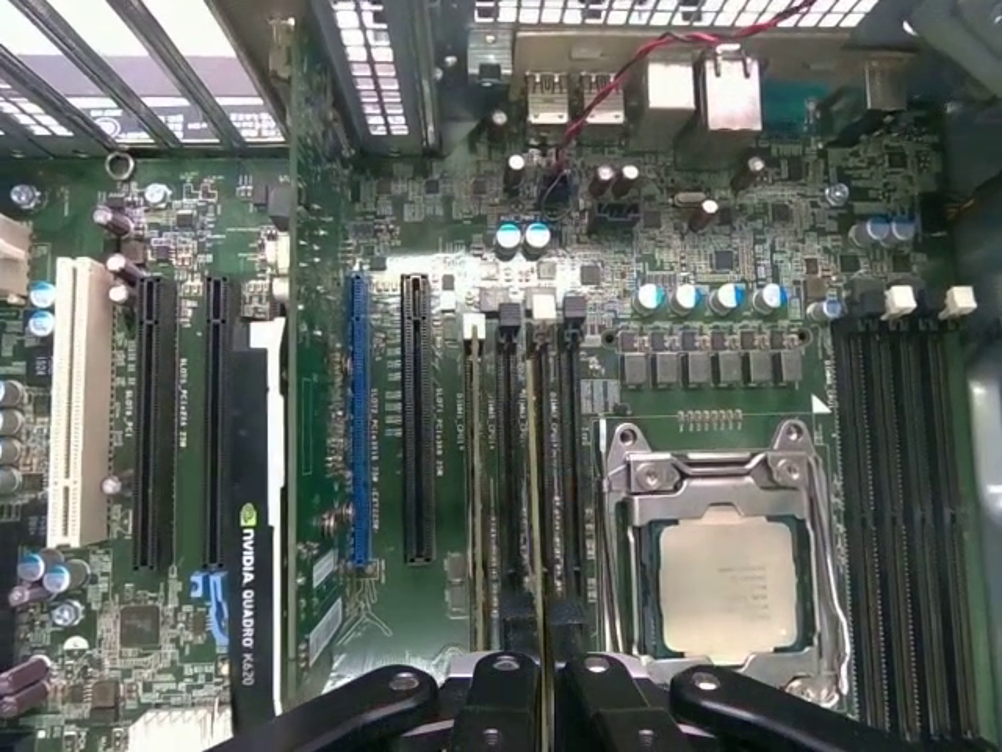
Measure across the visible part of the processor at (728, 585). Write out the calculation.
Physical span ~ 4.5 cm
Endpoints: (658, 585), (797, 585)
Apparent span = 797 - 658 = 139 px
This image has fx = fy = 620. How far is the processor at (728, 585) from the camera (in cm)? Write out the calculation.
Depth = focal length * physical span / apparent span = 620 * 4.5 / 139 = 20.1 cm
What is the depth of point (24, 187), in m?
0.198
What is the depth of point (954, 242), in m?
0.214
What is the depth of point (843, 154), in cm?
21.5
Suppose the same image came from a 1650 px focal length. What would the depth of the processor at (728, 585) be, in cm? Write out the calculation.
Depth = focal length * physical span / apparent span = 1650 * 4.5 / 139 = 53.4 cm
